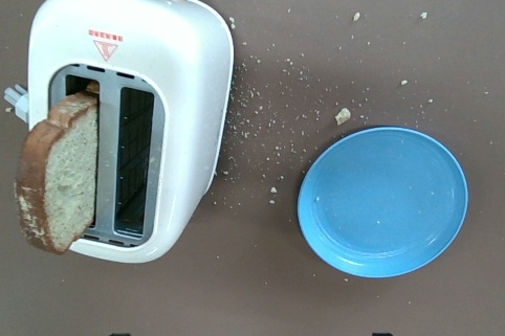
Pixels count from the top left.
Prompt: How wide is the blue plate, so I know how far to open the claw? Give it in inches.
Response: I'd put it at 7.8 inches.

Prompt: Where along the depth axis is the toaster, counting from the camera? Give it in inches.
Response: Roughly 11.1 inches.

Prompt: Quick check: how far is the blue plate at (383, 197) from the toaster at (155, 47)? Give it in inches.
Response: 12.5 inches

